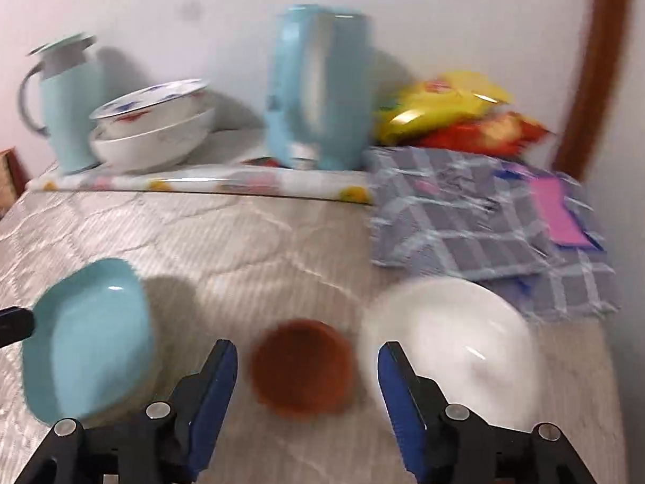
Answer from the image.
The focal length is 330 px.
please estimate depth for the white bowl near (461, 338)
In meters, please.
It's 0.218 m away.

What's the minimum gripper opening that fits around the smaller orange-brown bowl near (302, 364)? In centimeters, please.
Roughly 7.0 cm.

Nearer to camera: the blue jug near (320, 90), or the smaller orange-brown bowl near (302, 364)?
I'd say the smaller orange-brown bowl.

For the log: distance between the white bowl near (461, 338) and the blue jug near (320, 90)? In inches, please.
About 11.0 in apart.

